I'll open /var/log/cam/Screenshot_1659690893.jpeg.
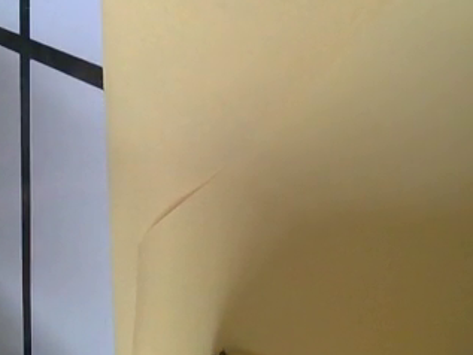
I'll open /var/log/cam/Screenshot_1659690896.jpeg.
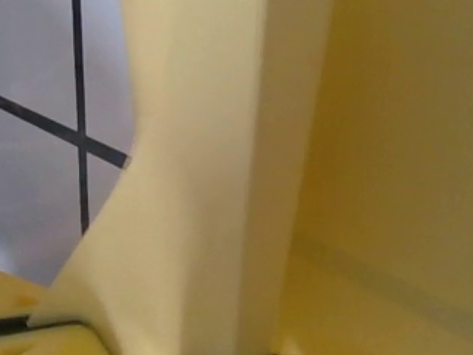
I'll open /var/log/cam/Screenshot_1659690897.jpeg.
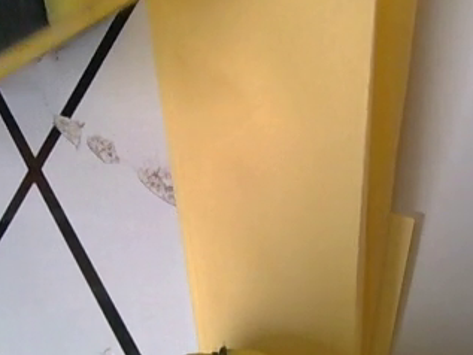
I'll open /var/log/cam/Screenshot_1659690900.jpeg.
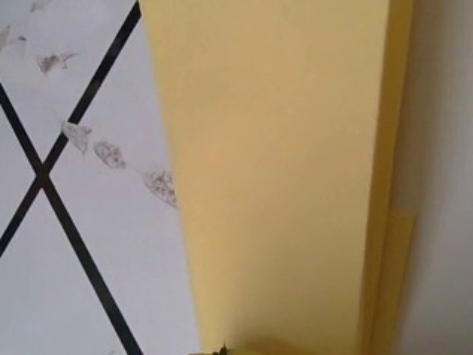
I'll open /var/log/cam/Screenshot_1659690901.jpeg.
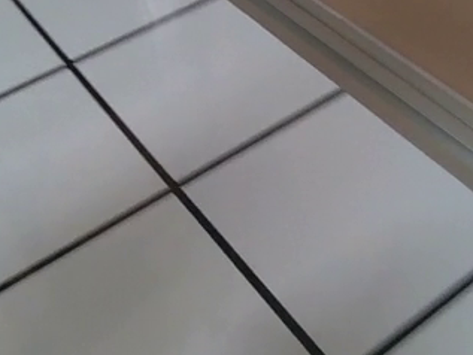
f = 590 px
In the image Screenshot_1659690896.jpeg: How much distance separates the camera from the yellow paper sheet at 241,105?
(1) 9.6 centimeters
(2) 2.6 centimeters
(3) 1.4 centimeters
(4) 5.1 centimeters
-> 1
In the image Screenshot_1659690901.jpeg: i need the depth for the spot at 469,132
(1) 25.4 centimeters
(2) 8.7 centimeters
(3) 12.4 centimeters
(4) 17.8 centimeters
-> 1
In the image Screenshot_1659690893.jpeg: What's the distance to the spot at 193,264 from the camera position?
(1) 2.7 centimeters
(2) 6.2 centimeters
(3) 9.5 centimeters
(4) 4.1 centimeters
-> 3
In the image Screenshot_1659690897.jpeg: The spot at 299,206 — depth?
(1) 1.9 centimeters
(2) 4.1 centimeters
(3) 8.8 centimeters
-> 3
